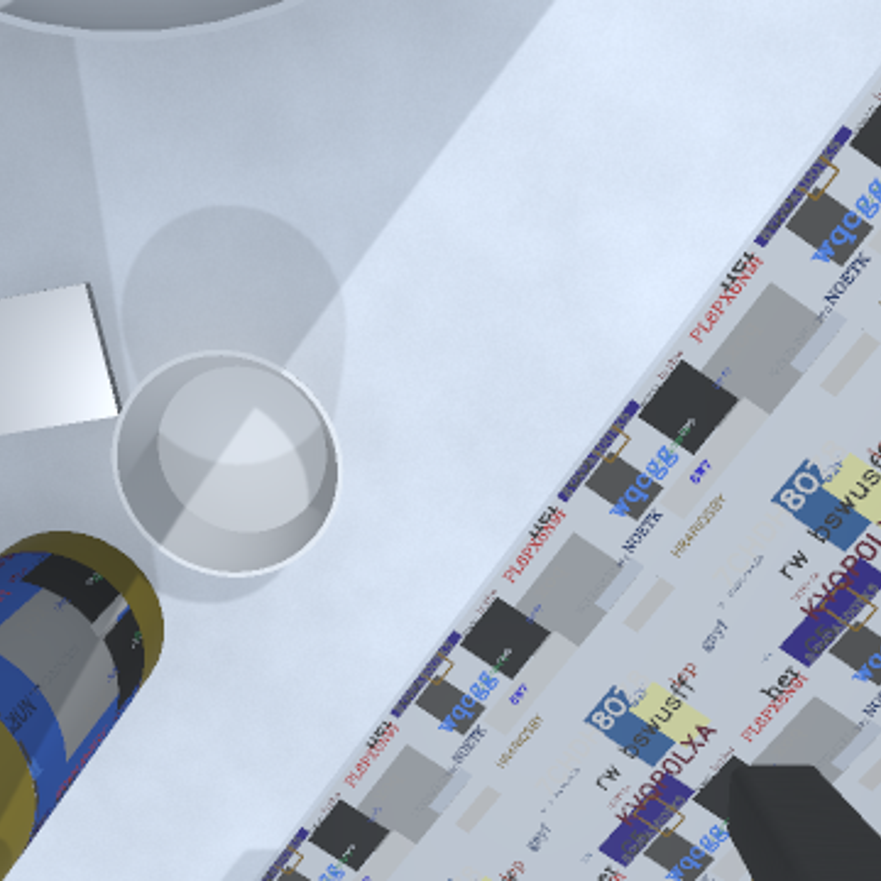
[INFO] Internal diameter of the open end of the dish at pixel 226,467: 5.2 centimetres
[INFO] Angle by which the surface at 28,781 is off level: 89 deg
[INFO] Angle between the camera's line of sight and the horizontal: 75 deg
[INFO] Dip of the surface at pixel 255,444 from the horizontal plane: 0 deg
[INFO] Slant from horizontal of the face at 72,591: 90 deg
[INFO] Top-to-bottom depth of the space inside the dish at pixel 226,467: 1.4 centimetres
